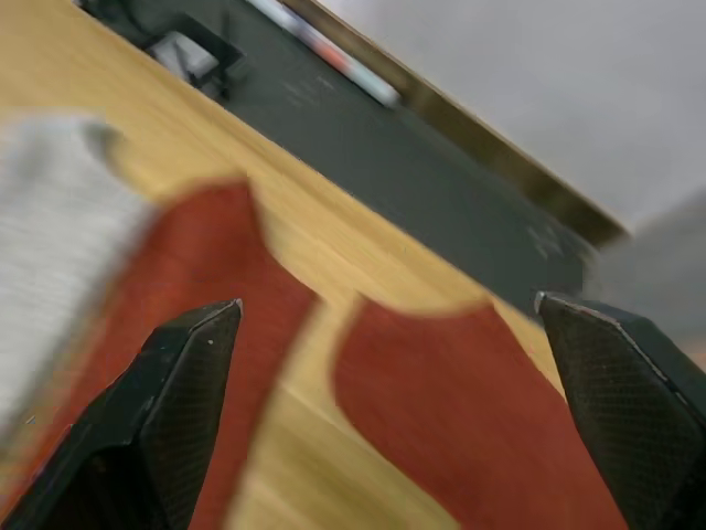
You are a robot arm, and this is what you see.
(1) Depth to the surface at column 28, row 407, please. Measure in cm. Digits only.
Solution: 15.8
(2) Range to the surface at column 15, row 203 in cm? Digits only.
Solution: 19.1
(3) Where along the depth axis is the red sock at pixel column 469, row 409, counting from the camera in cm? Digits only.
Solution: 18.3
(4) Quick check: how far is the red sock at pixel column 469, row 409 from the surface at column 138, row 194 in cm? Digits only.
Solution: 17.7
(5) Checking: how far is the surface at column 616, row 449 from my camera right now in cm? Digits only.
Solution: 7.5
